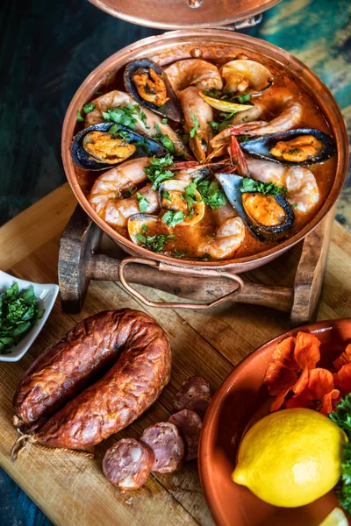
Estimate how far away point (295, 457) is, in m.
1.966
